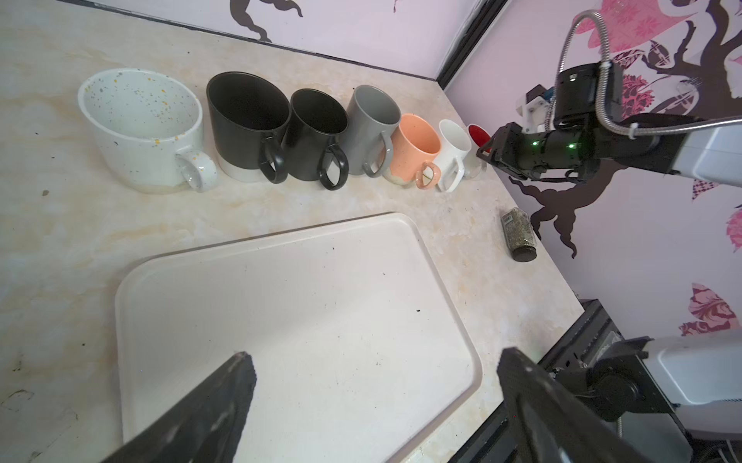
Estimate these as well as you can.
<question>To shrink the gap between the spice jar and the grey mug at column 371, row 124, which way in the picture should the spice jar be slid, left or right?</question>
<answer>Left.</answer>
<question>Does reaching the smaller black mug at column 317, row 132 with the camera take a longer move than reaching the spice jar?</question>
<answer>No.</answer>
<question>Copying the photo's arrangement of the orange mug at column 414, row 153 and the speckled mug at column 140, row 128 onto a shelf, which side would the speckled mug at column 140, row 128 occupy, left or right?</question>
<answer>Left.</answer>
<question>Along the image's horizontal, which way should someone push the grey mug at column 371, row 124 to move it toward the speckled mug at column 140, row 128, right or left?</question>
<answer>Left.</answer>
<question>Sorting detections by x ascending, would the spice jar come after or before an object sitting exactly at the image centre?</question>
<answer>After.</answer>
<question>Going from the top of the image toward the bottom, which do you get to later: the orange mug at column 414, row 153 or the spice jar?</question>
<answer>The spice jar.</answer>
